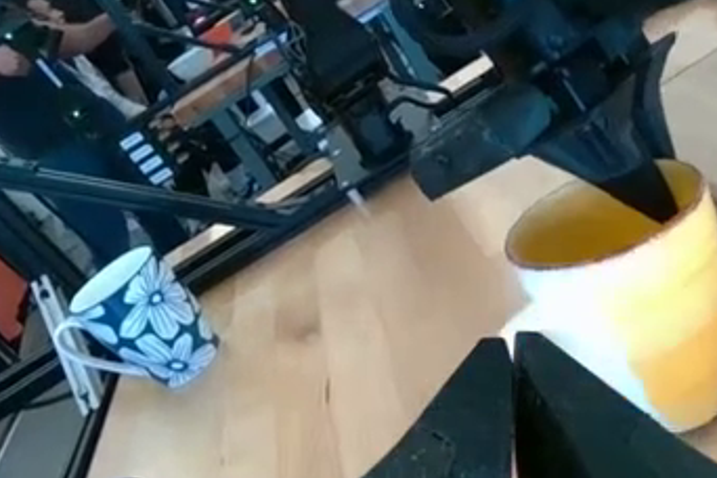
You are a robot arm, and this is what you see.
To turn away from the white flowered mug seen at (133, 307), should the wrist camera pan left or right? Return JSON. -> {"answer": "right"}
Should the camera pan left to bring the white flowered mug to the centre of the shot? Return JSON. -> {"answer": "yes"}
